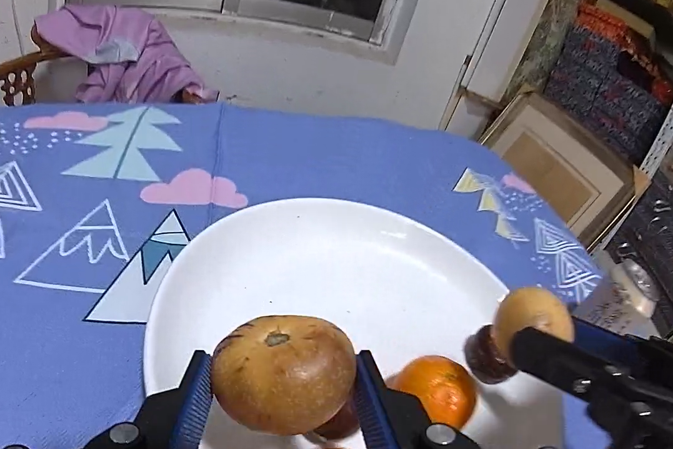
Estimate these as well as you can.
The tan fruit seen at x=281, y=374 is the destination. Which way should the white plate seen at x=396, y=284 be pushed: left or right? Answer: Left
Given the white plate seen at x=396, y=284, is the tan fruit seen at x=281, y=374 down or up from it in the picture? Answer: Down
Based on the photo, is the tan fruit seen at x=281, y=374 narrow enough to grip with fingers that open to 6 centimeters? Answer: Yes
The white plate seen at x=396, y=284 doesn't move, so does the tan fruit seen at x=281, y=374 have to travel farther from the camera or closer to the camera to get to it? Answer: Farther
